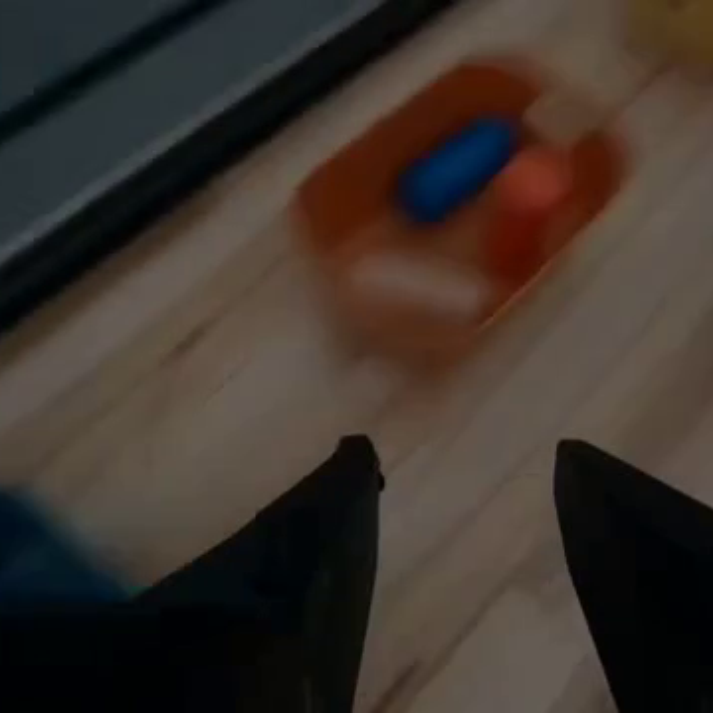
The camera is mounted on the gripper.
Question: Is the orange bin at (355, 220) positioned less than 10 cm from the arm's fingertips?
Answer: No.

